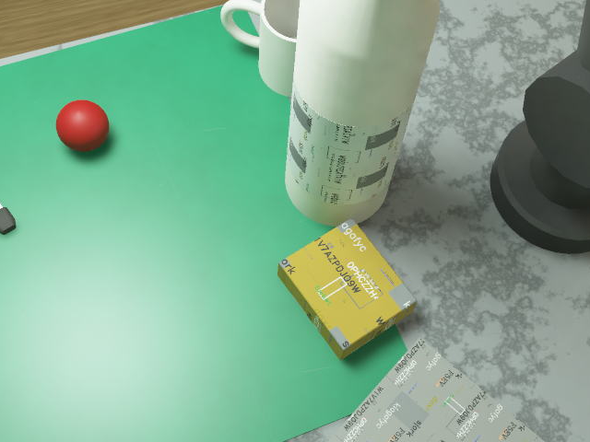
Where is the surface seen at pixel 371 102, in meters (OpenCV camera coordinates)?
(0.050, -0.077, 0.604)

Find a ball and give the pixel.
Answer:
(82, 125)

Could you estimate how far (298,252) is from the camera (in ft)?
2.386

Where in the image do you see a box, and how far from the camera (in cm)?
(346, 288), 71.6 cm

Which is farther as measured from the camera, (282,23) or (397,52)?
(282,23)

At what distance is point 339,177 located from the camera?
69.4 centimetres

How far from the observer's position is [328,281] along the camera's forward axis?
718mm

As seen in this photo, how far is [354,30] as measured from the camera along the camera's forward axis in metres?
0.552

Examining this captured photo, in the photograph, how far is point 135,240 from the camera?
2.475ft

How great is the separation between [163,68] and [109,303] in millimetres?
225

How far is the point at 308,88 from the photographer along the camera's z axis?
62.1 cm

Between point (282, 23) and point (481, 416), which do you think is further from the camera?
point (282, 23)

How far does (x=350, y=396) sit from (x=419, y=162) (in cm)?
21.9

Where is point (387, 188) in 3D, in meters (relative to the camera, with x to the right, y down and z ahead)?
(0.076, -0.027, 0.763)

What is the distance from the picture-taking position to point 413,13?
553 mm

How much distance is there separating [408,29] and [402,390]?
0.286 meters

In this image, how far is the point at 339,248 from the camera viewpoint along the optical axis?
2.398 ft

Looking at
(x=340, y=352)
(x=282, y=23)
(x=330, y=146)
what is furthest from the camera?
(x=282, y=23)

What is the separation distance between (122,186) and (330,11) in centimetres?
29.2

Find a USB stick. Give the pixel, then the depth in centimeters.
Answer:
[0,216], 74.7 centimeters
